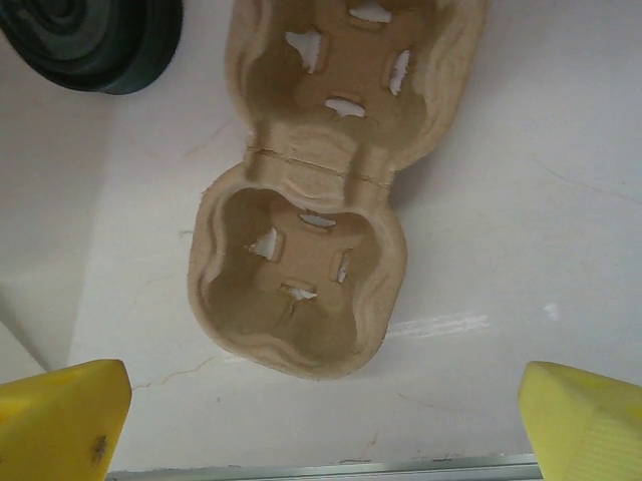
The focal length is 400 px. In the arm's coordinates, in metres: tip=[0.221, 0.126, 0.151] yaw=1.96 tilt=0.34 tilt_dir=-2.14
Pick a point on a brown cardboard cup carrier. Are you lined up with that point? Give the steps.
Brown cardboard cup carrier: at (297, 261)
Spot straight below the gripper: (365, 272)
Error right in the image ≈ -0.044 m
Error up in the image ≈ -0.006 m (measured in the arm's xy plane; from this camera angle, the point appears above the landing spot)
Image right, in the arm's axes = (cos(yaw), sin(yaw)) = (cos(1.96), sin(1.96)) = (-0.379, 0.925)
Image up, in the arm's axes = (-sin(yaw), cos(yaw)) = (-0.925, -0.379)
Move = error right · image right + error up · image up = -0.044 · (-0.379, 0.925) + (-0.006) · (-0.925, -0.379) = (0.022, -0.038) m
Target = tip + move = (0.221, 0.126) + (0.022, -0.038) = (0.243, 0.088) m
Length of the move = √(0.022² + (-0.038)²) = 0.044 m
Lined up (within 0.02 m)? 0.044 ≥ 0.02, so no
